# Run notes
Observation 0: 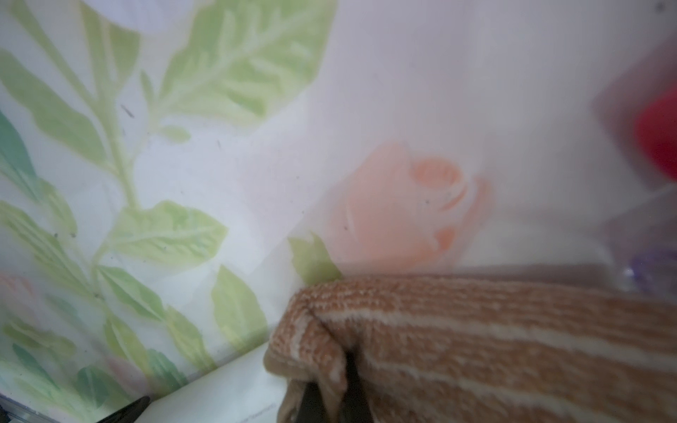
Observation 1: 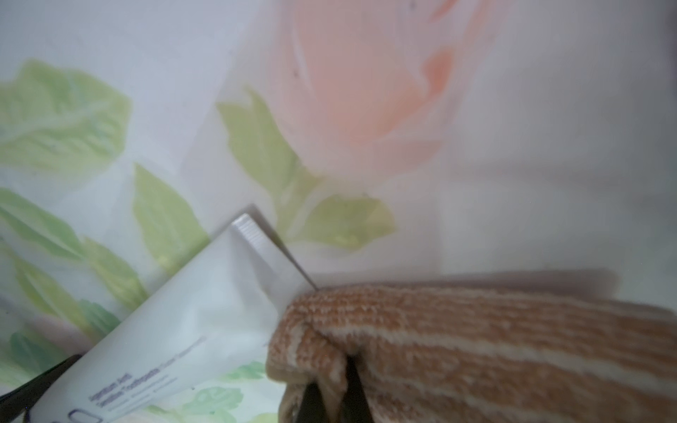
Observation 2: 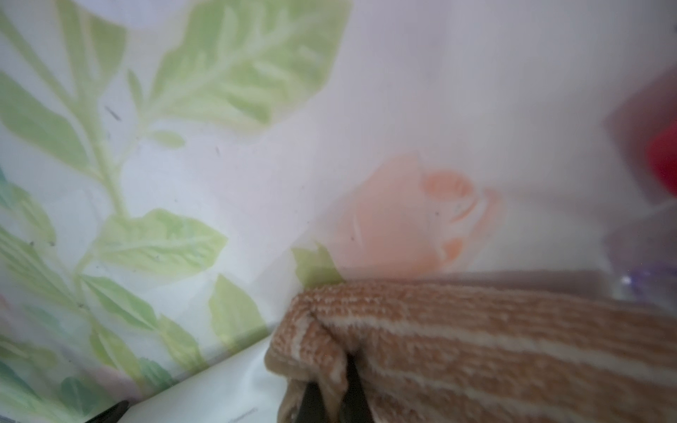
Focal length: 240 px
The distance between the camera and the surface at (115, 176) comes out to 0.082m.
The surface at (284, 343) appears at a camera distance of 0.082m.
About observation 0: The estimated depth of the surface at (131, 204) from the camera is 0.097m.
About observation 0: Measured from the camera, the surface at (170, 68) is 0.071m away.
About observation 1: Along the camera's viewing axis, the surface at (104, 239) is 0.088m out.
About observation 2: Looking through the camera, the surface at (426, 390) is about 0.074m away.
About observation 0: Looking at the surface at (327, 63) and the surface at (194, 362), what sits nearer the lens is the surface at (327, 63).
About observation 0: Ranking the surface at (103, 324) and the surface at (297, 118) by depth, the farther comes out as the surface at (103, 324).
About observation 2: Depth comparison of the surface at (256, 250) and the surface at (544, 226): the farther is the surface at (256, 250).
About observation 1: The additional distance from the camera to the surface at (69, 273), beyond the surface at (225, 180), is 0.033m.
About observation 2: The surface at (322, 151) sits 0.066m from the camera.
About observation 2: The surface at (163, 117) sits 0.070m from the camera.
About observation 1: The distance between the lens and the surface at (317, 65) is 0.051m.
